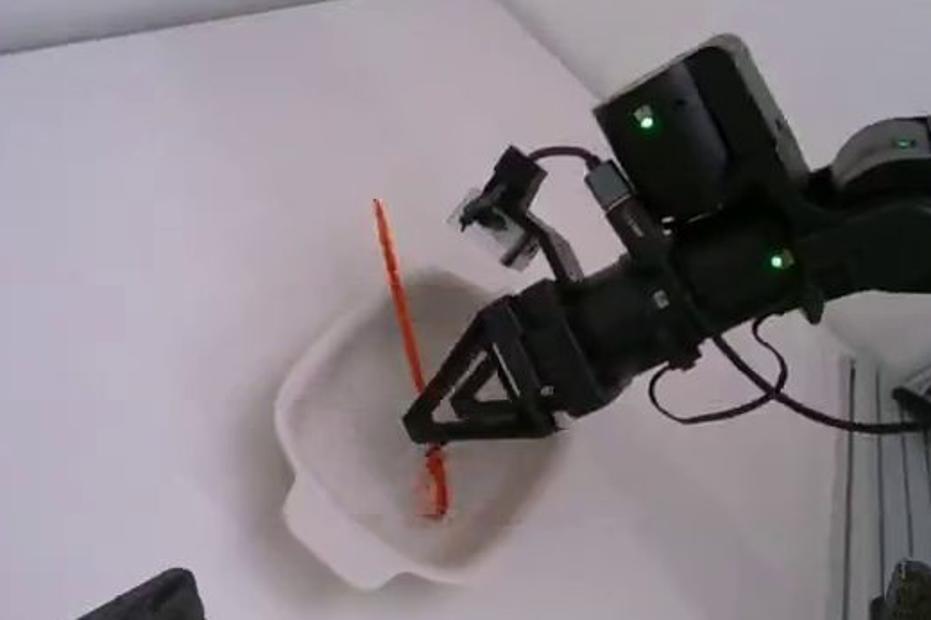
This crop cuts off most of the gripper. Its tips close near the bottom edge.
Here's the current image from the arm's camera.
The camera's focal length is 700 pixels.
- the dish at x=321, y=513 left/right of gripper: Left
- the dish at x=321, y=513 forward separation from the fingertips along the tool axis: 175 mm
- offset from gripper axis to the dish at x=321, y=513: 98 mm to the left, then 128 mm down
